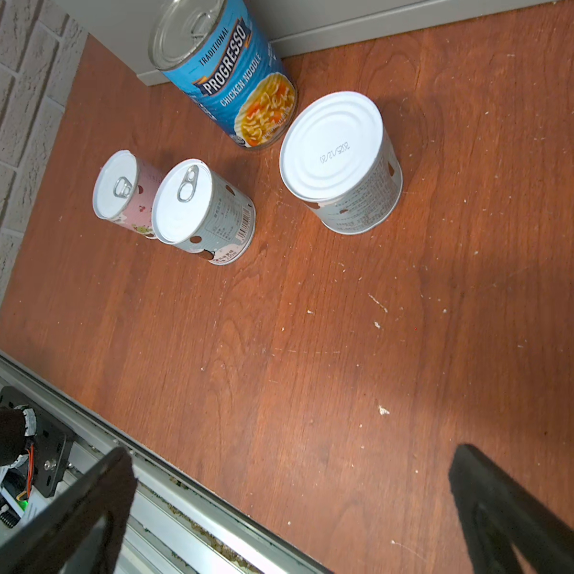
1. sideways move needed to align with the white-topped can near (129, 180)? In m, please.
That's 0.164m to the left.
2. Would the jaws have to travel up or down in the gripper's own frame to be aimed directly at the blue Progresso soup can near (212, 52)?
Go up.
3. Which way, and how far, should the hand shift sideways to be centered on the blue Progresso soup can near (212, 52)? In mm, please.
It comes to 55mm to the left.
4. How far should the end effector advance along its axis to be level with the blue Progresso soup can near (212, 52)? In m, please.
0.227m more.
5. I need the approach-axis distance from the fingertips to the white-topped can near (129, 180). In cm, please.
Estimated 28.6cm.
